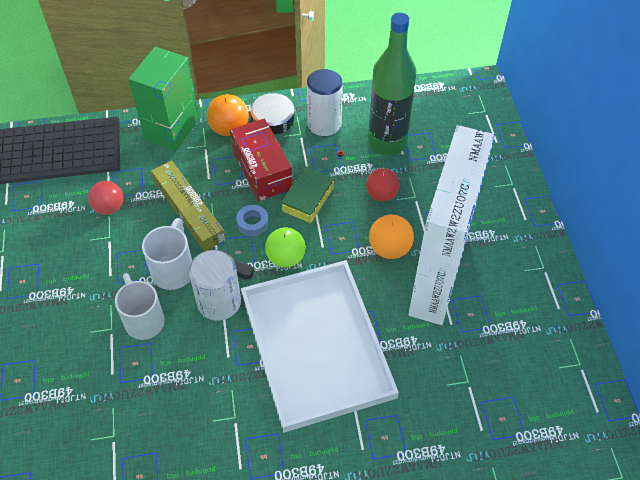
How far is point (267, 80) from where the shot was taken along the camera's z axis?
8.885ft

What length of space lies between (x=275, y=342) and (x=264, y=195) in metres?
0.295

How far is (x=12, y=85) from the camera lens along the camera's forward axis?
270.1 cm

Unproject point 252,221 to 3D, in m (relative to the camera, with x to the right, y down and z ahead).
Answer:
(-0.122, -0.033, 1.454)

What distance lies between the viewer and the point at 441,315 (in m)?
1.310

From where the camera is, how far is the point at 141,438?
4.028ft

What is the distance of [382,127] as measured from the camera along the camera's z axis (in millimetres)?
1478

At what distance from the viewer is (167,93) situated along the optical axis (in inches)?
56.34

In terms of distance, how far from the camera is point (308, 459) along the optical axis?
1210 mm

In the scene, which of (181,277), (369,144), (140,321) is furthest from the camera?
(369,144)

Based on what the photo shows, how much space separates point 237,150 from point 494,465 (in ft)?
2.334

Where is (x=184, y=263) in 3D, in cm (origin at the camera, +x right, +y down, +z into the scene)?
(-22.5, 3.9, 133.5)

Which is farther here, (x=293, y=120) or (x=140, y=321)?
(x=293, y=120)

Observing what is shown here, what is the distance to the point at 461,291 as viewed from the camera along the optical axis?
1.372 meters

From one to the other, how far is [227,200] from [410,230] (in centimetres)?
34.6

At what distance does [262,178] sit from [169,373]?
14.91 inches

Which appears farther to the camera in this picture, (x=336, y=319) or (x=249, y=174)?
(x=249, y=174)
